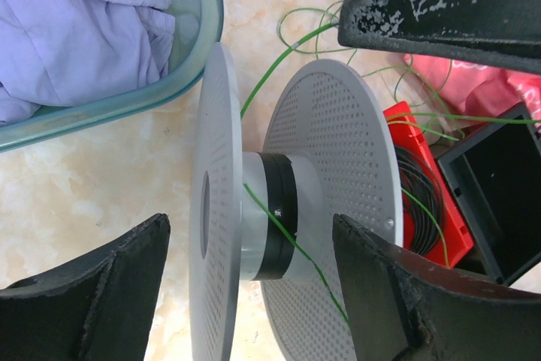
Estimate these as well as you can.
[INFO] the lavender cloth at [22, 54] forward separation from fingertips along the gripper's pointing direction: 0.13 meters.
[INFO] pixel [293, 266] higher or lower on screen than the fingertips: Lower.
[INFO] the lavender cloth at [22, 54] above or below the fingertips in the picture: Above.
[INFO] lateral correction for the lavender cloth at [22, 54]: Left.
